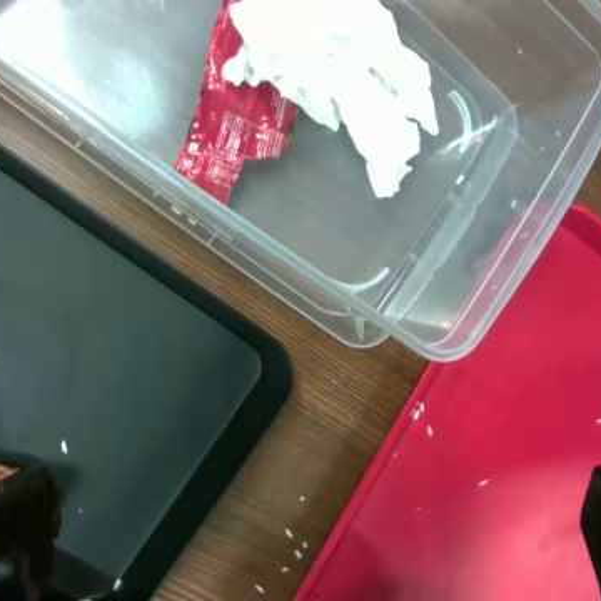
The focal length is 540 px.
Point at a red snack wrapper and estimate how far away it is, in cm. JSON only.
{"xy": [244, 116], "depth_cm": 28.7}
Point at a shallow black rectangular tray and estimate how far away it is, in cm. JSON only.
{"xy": [111, 368], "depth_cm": 29.3}
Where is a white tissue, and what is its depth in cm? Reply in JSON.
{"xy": [321, 44], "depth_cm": 27.9}
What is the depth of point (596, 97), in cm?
26.2
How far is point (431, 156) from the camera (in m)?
0.336
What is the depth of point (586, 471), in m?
0.378
